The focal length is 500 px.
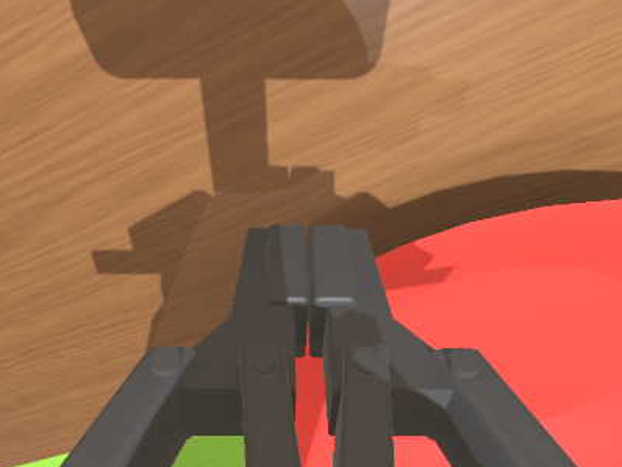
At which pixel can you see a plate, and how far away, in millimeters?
(550, 336), 196 millimeters

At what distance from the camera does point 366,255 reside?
0.099m

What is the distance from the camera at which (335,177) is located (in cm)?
14.6

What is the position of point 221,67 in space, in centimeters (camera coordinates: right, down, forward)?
(-2.2, -4.1, 12.1)

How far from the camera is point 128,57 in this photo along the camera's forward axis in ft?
0.388

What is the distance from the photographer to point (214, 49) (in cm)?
11.8

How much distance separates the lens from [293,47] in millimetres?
119

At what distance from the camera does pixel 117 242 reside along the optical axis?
161 mm

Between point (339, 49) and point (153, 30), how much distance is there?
0.146 feet

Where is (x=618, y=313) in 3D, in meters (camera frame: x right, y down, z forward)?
(0.111, 0.029, 0.187)

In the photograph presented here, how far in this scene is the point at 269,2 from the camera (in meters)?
0.111

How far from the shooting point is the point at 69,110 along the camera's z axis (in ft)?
0.418
